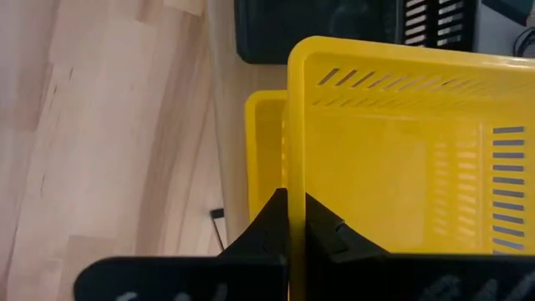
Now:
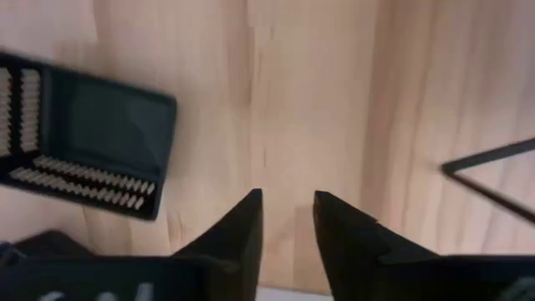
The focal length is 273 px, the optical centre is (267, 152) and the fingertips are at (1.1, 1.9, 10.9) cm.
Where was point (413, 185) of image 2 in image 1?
[186, 226]
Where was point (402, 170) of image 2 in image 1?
[177, 212]
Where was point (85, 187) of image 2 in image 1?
out of view
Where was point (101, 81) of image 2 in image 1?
out of view
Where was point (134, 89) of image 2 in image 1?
out of view
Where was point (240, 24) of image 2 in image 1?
[40, 58]
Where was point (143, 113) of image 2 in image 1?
out of view
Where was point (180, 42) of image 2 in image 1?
out of view
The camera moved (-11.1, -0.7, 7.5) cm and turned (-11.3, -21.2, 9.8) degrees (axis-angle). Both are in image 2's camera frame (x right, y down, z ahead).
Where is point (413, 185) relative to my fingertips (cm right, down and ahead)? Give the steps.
Same point in image 1: (186, 226)
Lens distortion: small
With the camera's turn undone = (186, 226) rotated by (11.3, 21.2, -9.8) degrees = (298, 172)
Shift in x = 298 − 413 = -115 px
Pixels from centre = 298 − 267 = 31 px
Depth = (focal length × move right − pixels from centre × move ahead) / shift = (273 × (-11.1) − 31 × 7.5) / (-115) = (-3030.3 − 232.5) / (-115) = -3262.8 / (-115) = 28.4 cm
Right of the camera ≈ 15.4 cm
Down from the camera ≈ 3.5 cm
Offset = (right, down, depth) − fingertips = (15.4, 3.5, 28.4) − (1.1, 1.9, 10.9) = (14.3, 1.6, 17.5) cm
If I closed now, would that point be between the fingertips? no
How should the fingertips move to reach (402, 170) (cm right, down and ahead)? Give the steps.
Same point in image 1: (177, 212)
Lens distortion: small
With the camera's turn undone = (177, 212) rotated by (11.3, 21.2, -9.8) degrees = (288, 161)
Shift in x = 288 − 402 = -114 px
Pixels from centre = 288 − 267 = 21 px
Depth = (focal length × move right − pixels from centre × move ahead) / shift = (273 × (-11.1) − 21 × 7.5) / (-114) = (-3030.3 − 157.5) / (-114) = -3187.8 / (-114) = 28.0 cm
Right of the camera ≈ 14.0 cm
Down from the camera ≈ 1.9 cm
Offset = (right, down, depth) − fingertips = (14.0, 1.9, 28.0) − (1.1, 1.9, 10.9) = (12.9, 0.0, 17.1) cm
If I closed now, would that point be between the fingertips? no
